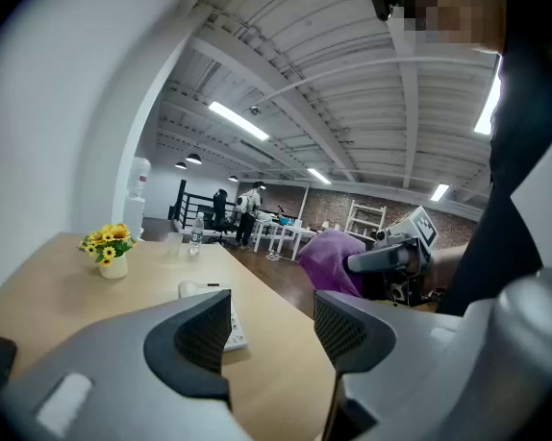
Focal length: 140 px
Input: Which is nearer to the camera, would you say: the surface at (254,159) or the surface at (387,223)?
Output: surface at (387,223)
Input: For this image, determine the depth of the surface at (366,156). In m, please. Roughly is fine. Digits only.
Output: 3.1
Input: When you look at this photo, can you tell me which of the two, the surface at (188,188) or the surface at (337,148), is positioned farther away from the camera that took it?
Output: surface at (188,188)
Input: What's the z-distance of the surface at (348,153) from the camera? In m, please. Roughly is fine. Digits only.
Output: 3.3
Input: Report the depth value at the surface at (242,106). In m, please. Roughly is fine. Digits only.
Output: 2.5
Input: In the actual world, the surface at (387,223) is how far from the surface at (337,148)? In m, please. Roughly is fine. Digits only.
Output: 2.8
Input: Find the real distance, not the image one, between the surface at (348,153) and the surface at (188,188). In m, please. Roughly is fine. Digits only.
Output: 5.6
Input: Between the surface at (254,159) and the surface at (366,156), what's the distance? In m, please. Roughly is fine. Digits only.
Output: 3.8
